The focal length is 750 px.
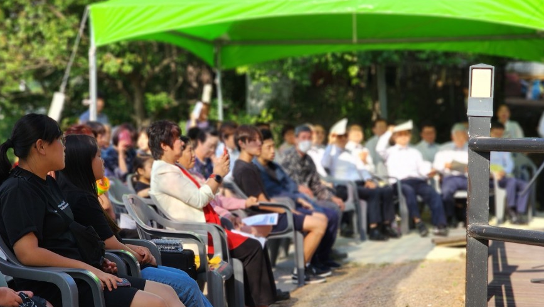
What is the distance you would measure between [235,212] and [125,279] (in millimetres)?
2936

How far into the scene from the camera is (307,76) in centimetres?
1507

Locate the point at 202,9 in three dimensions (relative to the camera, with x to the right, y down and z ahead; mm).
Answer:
(-748, -1564, 8147)

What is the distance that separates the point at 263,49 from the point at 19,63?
15.7ft

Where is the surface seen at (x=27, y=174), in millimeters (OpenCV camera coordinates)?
(-1083, 94, 3328)

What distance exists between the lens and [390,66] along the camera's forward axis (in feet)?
53.3

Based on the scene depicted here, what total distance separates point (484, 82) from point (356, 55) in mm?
11473

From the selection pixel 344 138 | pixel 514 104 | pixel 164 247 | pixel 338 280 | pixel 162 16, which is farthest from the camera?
pixel 514 104

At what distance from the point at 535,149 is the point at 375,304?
233cm

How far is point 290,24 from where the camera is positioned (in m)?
11.2

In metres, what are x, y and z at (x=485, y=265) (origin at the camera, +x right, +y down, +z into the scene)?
(1.00, 0.53, 3.54)

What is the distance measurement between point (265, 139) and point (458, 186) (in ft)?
12.8

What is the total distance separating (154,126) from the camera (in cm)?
533

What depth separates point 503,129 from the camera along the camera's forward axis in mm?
10667

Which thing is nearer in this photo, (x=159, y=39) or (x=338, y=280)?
(x=338, y=280)

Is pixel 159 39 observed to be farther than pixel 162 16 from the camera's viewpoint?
Yes

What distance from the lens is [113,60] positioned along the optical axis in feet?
44.6

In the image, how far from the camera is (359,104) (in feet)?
54.3

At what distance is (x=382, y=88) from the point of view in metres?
16.3

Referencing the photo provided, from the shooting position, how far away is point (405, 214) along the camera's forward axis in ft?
32.3

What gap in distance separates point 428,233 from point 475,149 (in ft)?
20.9

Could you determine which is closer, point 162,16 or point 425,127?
point 162,16

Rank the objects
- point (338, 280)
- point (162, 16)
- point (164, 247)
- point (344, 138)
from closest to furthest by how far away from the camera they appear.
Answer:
point (164, 247) → point (338, 280) → point (162, 16) → point (344, 138)
